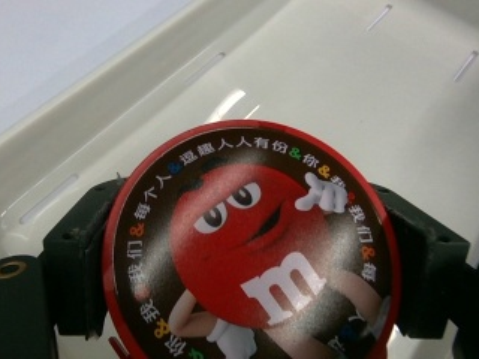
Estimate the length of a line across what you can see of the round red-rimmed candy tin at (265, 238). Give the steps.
Actual span ~ 6.4 cm
Endpoints: (105, 240), (392, 237)
Span in the image = sqrt((392 - 105)**2 + (240 - 237)**2) = 287 px
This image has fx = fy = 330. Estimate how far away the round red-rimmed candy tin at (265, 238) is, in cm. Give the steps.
Depth = focal length * actual span / span in the image = 330 * 6.4 / 287 = 7.4 cm
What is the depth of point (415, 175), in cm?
17.6
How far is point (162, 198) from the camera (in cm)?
7.3
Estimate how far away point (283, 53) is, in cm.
20.8
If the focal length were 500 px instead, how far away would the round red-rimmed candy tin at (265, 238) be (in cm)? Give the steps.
Depth = focal length * actual span / span in the image = 500 * 6.4 / 287 = 11.1 cm
